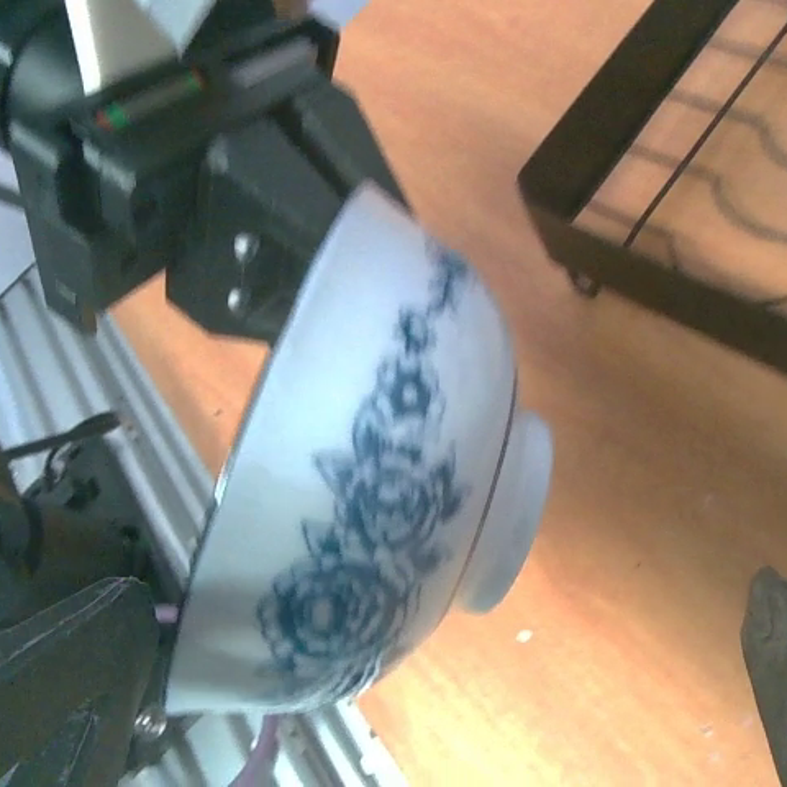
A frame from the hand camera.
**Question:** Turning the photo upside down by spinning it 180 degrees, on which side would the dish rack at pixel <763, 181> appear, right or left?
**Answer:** left

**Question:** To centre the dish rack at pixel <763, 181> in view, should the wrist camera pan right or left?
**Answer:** right

